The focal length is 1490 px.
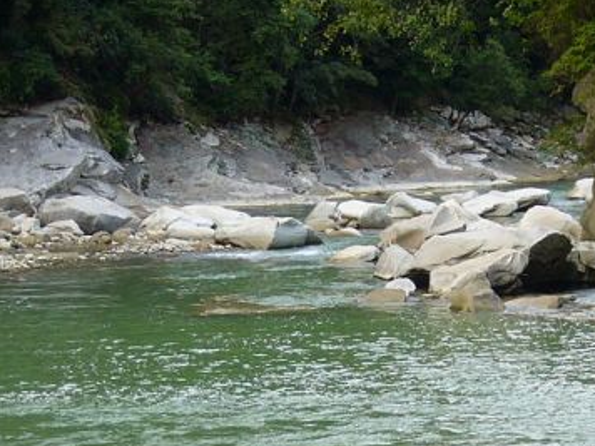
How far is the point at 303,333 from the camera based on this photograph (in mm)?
20593

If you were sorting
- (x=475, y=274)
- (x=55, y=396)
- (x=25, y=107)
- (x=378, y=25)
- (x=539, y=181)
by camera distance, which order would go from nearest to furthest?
1. (x=378, y=25)
2. (x=55, y=396)
3. (x=475, y=274)
4. (x=25, y=107)
5. (x=539, y=181)

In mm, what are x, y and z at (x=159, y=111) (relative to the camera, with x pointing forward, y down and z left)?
(52520, -3878, 4767)

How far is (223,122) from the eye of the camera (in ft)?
182

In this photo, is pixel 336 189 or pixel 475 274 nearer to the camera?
pixel 475 274

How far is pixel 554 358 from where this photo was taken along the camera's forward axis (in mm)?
18095

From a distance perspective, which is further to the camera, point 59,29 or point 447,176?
point 447,176

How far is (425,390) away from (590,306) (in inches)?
262

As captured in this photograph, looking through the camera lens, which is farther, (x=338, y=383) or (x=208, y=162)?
(x=208, y=162)

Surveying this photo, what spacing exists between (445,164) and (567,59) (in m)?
47.9

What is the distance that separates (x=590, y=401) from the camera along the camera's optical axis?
1547 cm

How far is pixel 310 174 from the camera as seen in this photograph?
54598 mm

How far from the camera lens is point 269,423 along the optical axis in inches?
588

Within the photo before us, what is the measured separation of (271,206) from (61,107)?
23.9 ft

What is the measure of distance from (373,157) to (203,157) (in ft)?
31.8

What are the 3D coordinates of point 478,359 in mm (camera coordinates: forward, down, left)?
(18125, 1674, -2214)

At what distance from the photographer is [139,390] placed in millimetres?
17054

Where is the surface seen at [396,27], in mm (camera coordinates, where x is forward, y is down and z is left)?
(12759, -1664, -848)

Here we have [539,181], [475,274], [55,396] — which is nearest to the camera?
[55,396]

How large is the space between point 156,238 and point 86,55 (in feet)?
52.5

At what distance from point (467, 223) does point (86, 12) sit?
25.7m

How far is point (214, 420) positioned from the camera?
15.3 m

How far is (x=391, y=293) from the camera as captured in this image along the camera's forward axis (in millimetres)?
23616
